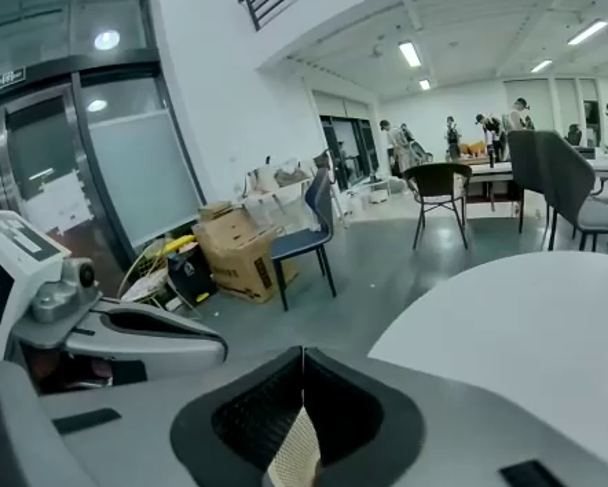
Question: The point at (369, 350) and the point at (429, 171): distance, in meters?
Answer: approximately 1.26 m

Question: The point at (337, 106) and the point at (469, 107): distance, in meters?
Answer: approximately 3.65 m

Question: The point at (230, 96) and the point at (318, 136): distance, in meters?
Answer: approximately 1.79 m

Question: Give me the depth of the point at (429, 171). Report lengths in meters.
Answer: approximately 1.31 m

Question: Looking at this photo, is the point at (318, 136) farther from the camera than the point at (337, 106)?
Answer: no

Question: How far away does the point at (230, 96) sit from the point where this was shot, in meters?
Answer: approximately 2.09 m

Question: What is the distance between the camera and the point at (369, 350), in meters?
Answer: approximately 0.95 m

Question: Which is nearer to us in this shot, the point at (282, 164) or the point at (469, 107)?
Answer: the point at (282, 164)

